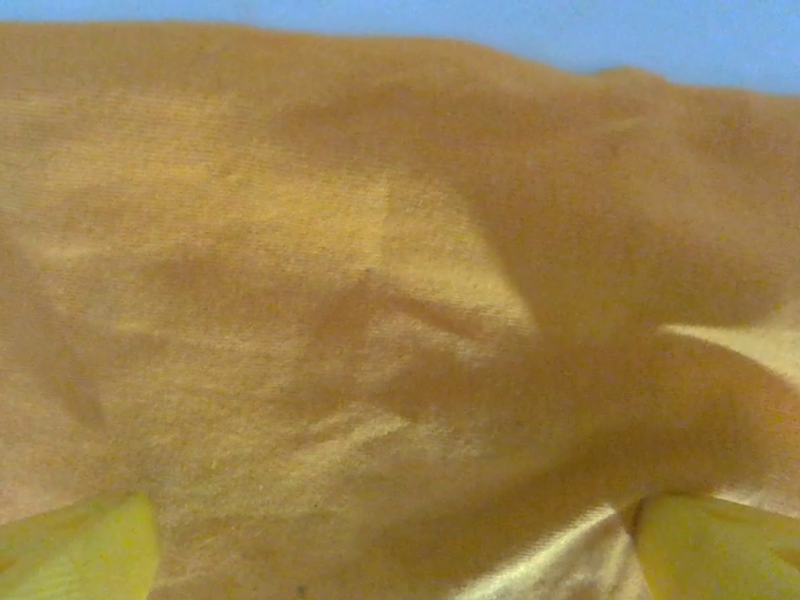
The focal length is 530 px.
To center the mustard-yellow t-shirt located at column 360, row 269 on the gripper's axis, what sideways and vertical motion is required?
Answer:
0.6 centimeters left / 4.3 centimeters up.
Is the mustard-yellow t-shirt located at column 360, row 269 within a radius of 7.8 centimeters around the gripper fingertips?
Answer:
Yes.
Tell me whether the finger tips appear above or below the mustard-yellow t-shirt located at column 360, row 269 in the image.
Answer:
Below.
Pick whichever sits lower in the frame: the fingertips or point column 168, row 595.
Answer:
Point column 168, row 595.
